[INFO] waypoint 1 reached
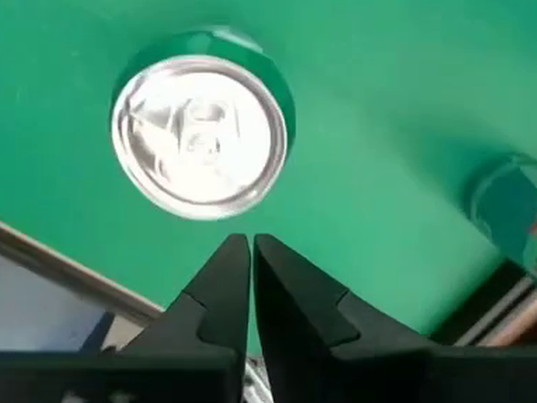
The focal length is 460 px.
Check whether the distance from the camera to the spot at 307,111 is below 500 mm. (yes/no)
yes

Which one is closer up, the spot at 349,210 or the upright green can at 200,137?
the upright green can at 200,137

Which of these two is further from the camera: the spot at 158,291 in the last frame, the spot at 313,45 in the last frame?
the spot at 158,291 in the last frame

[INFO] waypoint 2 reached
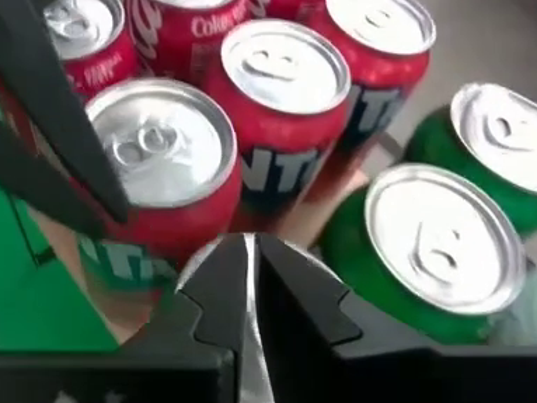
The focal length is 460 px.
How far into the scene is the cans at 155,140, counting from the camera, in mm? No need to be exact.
147 mm

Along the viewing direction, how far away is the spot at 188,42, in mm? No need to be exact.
195 mm

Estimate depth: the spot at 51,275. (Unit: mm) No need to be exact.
378 mm

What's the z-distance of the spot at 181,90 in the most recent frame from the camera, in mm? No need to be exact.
162 mm

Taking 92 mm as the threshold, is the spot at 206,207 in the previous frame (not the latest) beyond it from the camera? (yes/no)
yes

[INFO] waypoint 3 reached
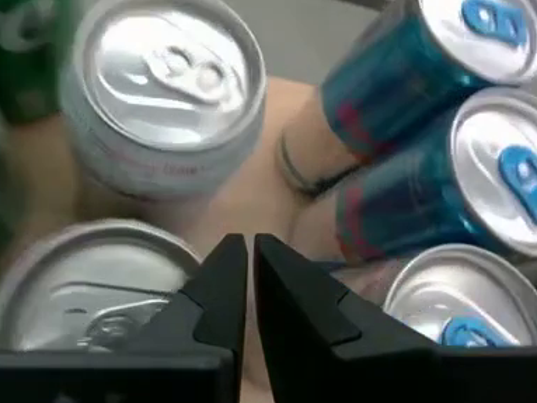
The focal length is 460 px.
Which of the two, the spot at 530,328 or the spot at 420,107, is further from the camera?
the spot at 420,107

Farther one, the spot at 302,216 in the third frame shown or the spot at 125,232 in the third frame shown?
the spot at 302,216 in the third frame shown

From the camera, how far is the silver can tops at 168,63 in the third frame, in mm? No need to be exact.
126 mm

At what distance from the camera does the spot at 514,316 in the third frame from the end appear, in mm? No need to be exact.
325 mm

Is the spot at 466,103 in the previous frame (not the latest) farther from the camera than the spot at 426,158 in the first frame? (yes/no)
no

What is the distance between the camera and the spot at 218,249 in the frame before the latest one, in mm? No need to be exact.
95 mm

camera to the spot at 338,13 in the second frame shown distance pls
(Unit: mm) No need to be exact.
210 mm

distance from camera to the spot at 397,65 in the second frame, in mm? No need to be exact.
208 mm

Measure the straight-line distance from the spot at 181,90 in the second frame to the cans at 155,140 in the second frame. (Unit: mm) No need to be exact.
26 mm

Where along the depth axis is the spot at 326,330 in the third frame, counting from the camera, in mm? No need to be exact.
65 mm

